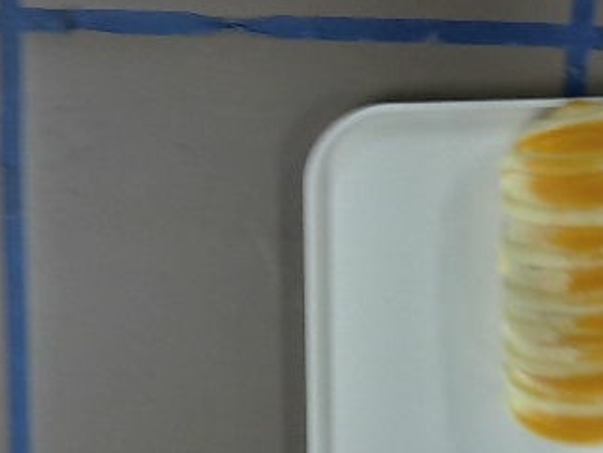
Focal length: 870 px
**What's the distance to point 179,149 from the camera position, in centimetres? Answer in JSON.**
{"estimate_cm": 37.4}

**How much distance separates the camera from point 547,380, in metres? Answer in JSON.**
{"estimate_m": 0.364}

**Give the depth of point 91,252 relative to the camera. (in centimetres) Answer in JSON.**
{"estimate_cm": 38.7}

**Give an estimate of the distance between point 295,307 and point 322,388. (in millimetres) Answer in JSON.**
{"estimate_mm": 41}

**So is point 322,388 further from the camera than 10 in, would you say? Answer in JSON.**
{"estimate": true}

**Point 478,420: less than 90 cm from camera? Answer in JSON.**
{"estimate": true}

